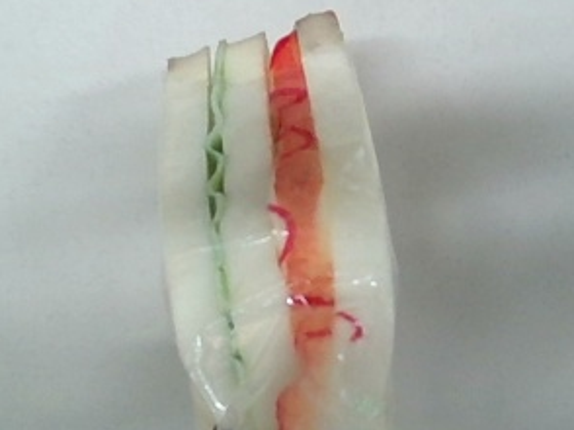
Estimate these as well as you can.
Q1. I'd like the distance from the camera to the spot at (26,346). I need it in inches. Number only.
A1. 10.8

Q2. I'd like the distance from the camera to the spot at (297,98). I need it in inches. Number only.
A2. 7.4

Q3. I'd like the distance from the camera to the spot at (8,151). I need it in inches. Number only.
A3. 10.1

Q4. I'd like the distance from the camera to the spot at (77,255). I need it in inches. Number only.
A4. 10.4

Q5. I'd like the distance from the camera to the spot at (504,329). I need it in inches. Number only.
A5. 10.7

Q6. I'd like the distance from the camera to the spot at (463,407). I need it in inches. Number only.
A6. 11.0

